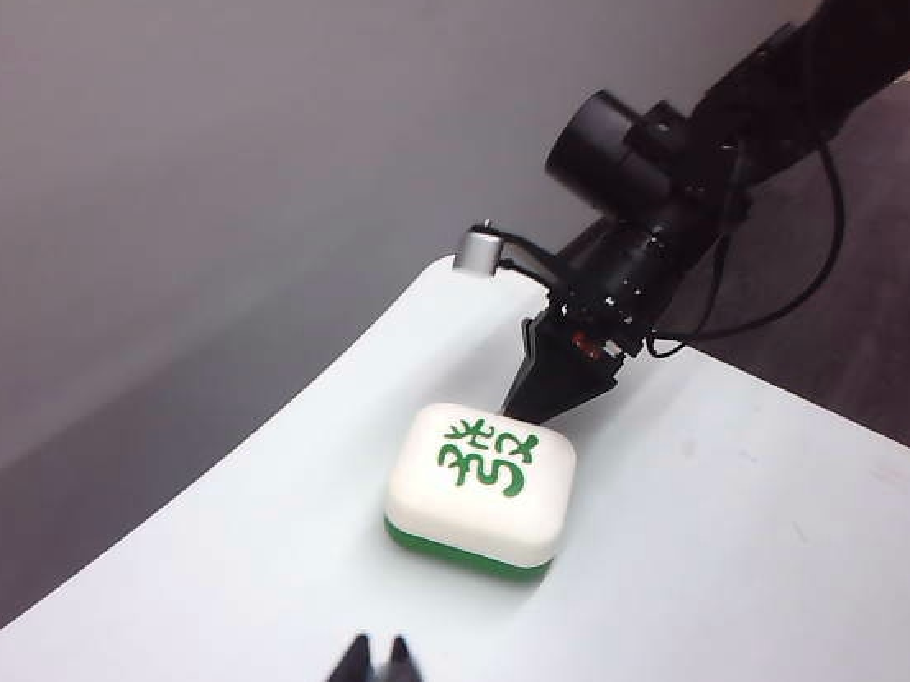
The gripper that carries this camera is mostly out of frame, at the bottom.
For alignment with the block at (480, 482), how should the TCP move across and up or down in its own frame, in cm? Right: 2.5 centimeters; down: 18.9 centimeters.
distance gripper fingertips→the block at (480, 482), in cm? Approximately 33.9 centimeters.
